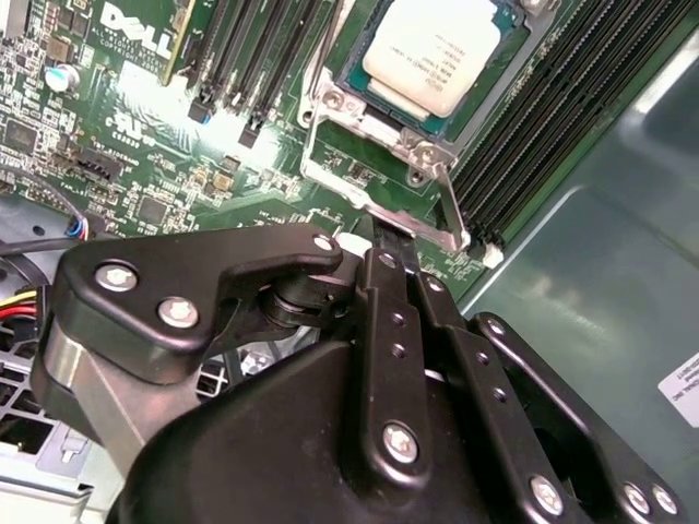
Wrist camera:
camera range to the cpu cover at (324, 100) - 175mm
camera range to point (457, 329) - 102mm
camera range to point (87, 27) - 160mm
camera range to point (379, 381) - 73mm
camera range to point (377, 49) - 163mm
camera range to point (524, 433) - 77mm
